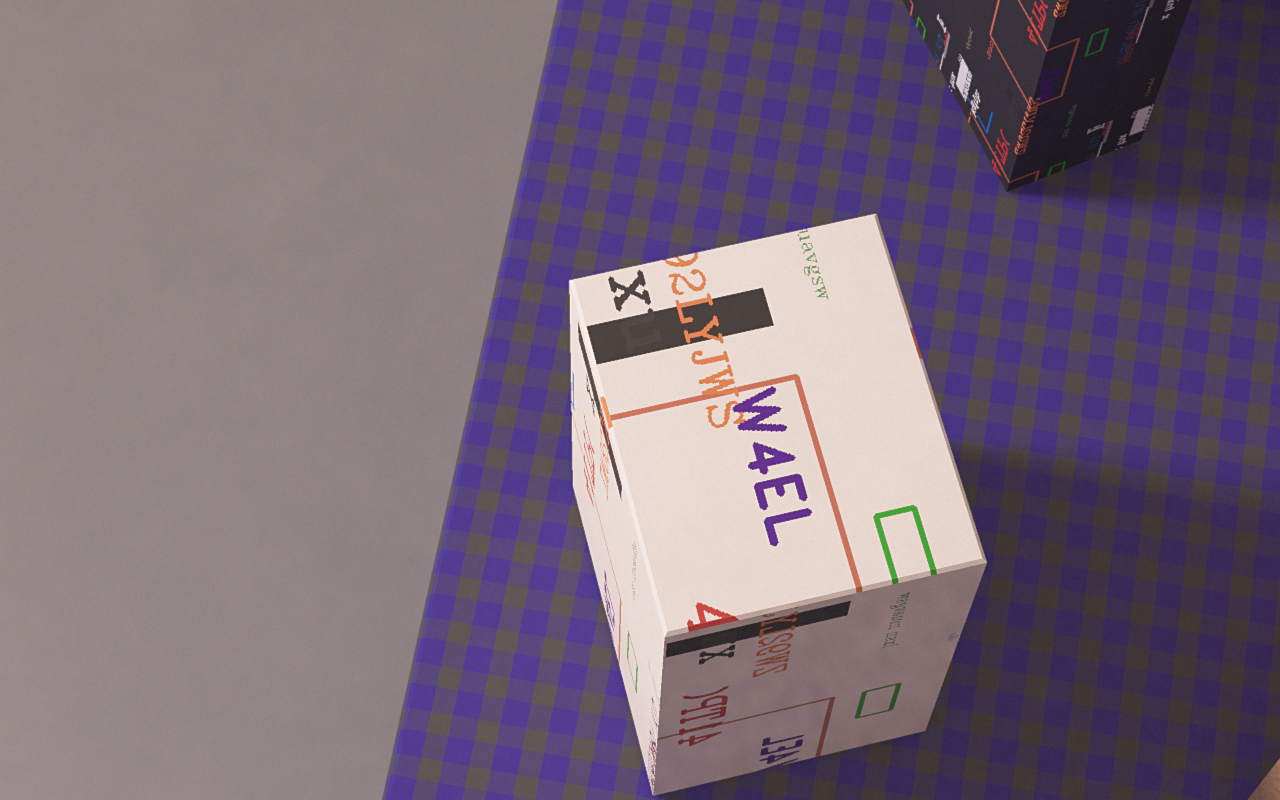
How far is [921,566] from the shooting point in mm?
554

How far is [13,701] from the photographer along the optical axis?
1529 mm

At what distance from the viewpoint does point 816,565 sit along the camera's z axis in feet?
1.818

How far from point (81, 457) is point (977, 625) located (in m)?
0.996

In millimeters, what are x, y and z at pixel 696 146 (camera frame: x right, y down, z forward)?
(14, -64, 720)

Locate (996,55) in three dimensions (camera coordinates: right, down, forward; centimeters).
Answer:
(8.6, -8.3, 68.5)

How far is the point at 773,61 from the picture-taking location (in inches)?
28.76

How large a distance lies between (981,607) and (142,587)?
3.127 ft

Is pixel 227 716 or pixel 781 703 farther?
pixel 227 716

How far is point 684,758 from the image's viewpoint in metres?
0.630

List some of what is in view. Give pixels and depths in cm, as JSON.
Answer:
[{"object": "box", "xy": [767, 501], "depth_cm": 55.9}]

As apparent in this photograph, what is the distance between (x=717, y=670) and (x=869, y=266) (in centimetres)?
8.8

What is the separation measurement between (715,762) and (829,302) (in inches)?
4.75

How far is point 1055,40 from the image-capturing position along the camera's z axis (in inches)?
25.54

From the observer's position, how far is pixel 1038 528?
68.0 centimetres

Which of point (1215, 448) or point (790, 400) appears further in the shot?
point (1215, 448)

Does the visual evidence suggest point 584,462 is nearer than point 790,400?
No

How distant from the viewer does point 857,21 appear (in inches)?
28.96
